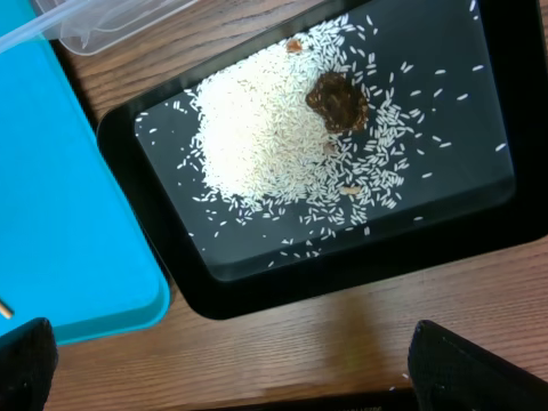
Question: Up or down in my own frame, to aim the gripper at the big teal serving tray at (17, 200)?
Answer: down

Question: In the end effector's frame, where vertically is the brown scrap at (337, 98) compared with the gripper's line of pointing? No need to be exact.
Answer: 3 centimetres up

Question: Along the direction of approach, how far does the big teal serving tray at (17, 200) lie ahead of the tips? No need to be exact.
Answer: 24 centimetres

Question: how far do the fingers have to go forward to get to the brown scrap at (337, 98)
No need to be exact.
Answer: 17 centimetres

